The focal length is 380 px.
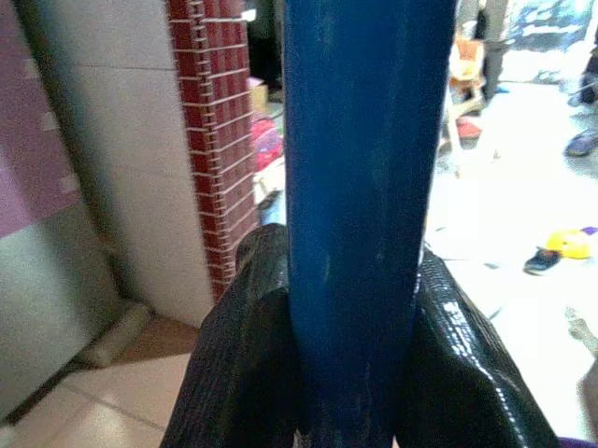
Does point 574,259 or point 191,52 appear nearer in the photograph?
point 191,52

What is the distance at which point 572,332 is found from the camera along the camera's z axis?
107.9 cm

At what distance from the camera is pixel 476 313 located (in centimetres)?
6.3

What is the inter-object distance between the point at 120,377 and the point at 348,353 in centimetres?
110.6

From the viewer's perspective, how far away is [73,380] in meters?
0.972

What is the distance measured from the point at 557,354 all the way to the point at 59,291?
1.272 meters

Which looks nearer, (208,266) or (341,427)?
(341,427)

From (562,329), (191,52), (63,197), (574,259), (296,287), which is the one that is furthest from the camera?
(574,259)

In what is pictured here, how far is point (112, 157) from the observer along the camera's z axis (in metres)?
0.948

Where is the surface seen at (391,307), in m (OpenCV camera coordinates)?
(0.014, 0.013, 0.057)

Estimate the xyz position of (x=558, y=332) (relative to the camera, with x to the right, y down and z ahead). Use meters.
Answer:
(0.739, 0.331, 1.086)

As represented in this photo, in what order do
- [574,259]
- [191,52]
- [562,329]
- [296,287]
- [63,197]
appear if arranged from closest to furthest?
[296,287]
[191,52]
[63,197]
[562,329]
[574,259]

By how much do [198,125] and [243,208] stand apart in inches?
9.93

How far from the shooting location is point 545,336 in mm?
1073

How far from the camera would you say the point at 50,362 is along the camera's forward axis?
88.1 cm

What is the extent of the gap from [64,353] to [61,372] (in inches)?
5.05

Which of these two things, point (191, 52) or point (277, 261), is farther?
point (191, 52)

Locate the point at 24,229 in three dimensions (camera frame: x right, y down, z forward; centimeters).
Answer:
(-57.4, 2.5, 79.2)

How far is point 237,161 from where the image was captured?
0.906 m

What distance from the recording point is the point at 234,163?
2.919ft

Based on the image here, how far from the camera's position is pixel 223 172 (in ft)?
2.813

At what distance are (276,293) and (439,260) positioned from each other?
34 millimetres

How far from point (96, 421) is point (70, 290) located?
31.1 centimetres
